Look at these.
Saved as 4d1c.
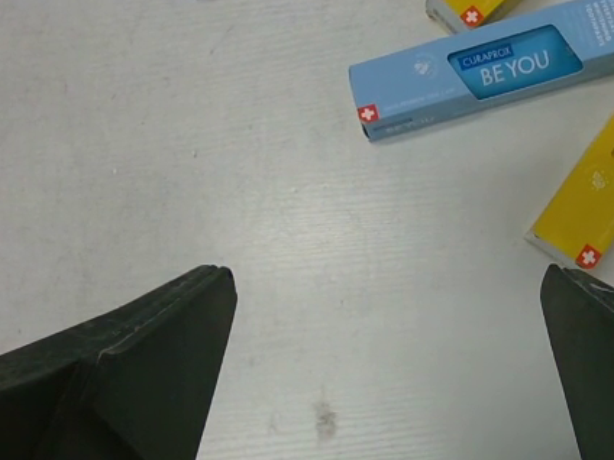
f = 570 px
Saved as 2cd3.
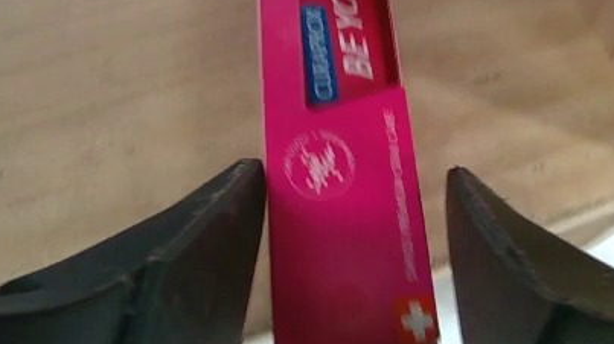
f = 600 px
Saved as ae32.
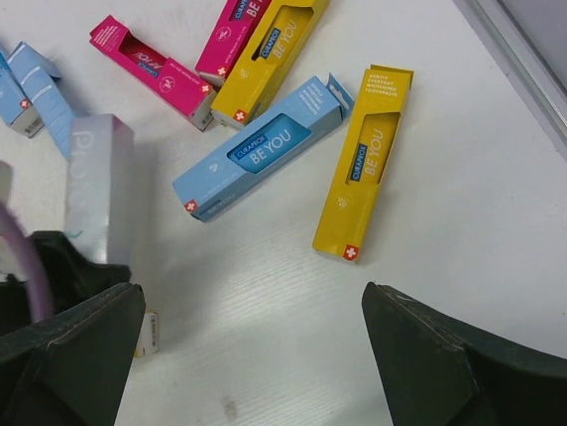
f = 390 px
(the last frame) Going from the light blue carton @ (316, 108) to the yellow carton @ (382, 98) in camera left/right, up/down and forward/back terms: 4.9 centimetres right, 0.3 centimetres up and 1.6 centimetres back.
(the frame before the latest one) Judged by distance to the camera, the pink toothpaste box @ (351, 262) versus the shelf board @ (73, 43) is closer.
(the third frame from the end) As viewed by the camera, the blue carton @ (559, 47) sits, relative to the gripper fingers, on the right.
